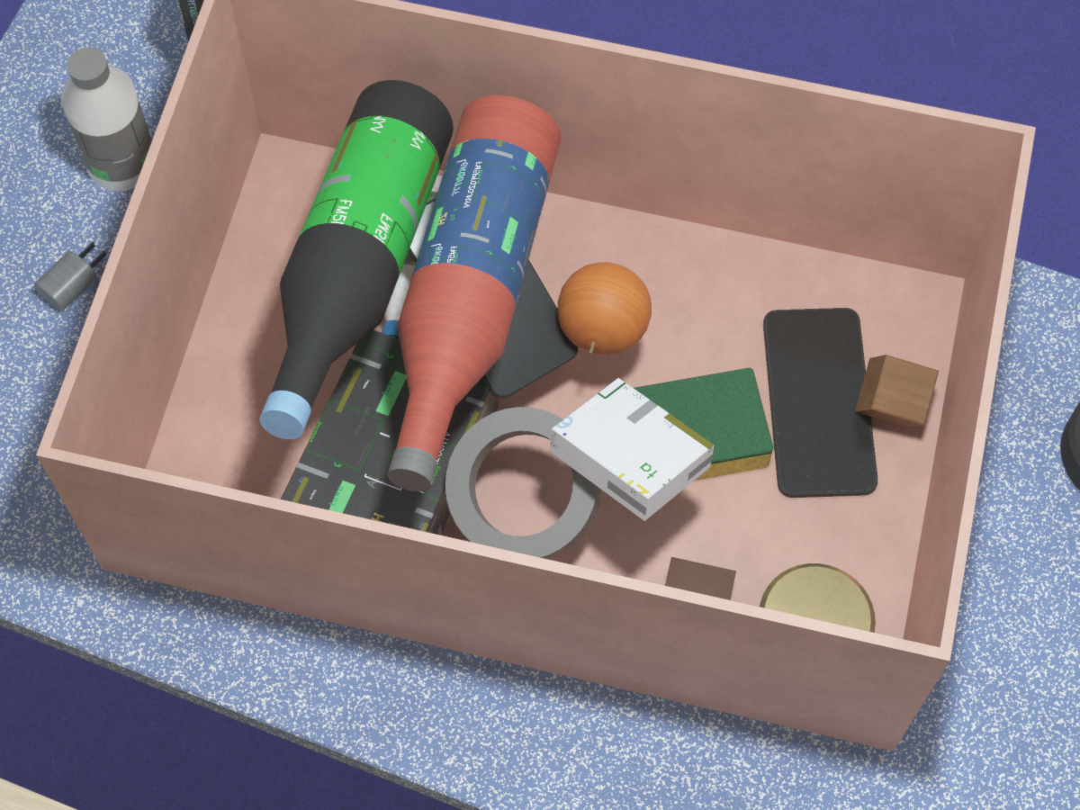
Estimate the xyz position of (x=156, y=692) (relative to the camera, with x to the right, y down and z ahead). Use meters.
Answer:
(-0.398, 0.298, 2.103)

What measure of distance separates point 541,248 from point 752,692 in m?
0.417

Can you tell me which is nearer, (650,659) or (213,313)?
(650,659)

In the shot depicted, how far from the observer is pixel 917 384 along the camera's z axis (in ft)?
5.003

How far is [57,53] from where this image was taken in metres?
1.711

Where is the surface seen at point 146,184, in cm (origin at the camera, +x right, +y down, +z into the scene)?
(-27.3, -15.3, 140.4)

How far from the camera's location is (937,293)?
5.295 feet

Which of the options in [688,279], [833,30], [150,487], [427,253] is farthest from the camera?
[833,30]

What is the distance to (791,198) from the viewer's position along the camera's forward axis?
1.572 meters

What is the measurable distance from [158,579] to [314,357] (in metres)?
0.258

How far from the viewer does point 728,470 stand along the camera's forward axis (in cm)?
153.9

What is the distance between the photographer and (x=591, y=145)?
1.571m

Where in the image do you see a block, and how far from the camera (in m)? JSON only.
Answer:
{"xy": [896, 391], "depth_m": 1.522}

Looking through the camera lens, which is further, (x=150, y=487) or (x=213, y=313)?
(x=213, y=313)

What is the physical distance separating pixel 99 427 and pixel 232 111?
0.300m

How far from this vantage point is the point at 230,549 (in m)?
1.403

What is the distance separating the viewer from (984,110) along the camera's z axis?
2.396 m

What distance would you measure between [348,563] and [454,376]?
14.5 centimetres

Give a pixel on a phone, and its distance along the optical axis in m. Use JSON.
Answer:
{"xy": [818, 403], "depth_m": 1.565}
